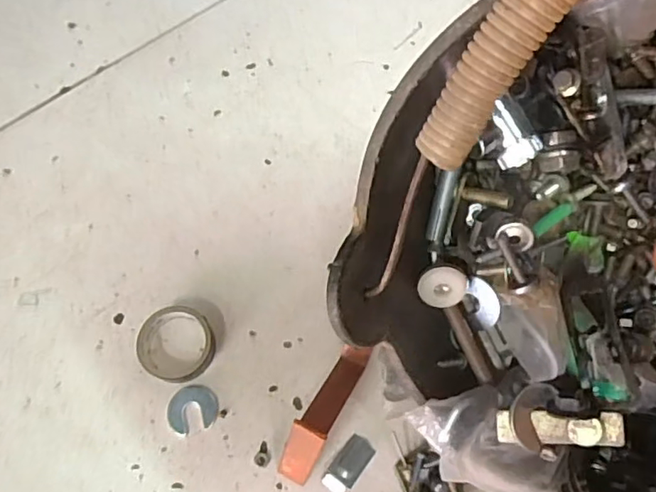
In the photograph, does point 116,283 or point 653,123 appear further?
point 116,283

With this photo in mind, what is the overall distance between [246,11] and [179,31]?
2.58 inches

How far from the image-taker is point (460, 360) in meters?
0.319

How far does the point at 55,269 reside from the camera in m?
0.447

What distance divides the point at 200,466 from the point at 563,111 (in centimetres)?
32.6

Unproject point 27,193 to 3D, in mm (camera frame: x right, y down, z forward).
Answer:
(-252, -44, 476)

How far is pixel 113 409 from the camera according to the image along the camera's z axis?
1.343 feet

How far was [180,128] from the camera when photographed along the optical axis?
1.628 feet

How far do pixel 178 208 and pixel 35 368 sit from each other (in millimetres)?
159

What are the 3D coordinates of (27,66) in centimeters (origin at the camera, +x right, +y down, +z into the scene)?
(-27.3, -16.3, 51.5)

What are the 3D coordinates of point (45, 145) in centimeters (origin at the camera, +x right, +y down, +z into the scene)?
(-24.3, -8.6, 48.9)

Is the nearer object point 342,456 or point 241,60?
point 342,456

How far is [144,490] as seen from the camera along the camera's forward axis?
1.277ft

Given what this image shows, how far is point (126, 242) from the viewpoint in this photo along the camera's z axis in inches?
17.82

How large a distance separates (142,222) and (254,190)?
94mm

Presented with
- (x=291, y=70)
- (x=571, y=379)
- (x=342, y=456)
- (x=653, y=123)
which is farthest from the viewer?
(x=291, y=70)

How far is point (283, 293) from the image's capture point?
43.8cm

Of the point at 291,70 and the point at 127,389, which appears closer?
the point at 127,389

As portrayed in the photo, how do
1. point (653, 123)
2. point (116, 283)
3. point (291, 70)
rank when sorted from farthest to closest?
point (291, 70)
point (116, 283)
point (653, 123)

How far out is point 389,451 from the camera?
1.305ft

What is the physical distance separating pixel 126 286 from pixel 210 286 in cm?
6.4

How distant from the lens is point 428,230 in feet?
1.065

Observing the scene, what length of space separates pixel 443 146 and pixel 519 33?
44 mm
